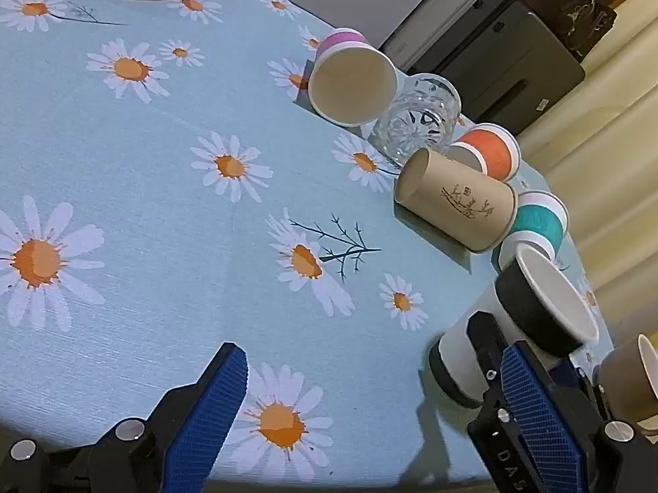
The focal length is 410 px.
<question>if the fingers only open to 110 mm, is the brown paper cup @ <473, 207> too wide for them?
[A] No
[B] Yes</question>
<answer>[A] No</answer>
<question>left or right: which way does the brown paper cup @ <473, 207> go to reach the beige mug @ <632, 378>?
[A] left
[B] right</question>
<answer>[B] right</answer>
<question>Quick one: in the image, is the teal-banded cup @ <539, 225> down or up from the beige mug?
[A] down
[B] up</question>
<answer>[B] up</answer>
<question>In the frame, which way do you look from the beige mug to find the brown paper cup @ <473, 207>: down or up?
[A] down
[B] up</question>
<answer>[B] up</answer>
<question>With the gripper camera fixed, should the teal-banded cup @ <539, 225> be shifted right or left to centre it horizontally?
[A] left
[B] right</question>
<answer>[A] left</answer>
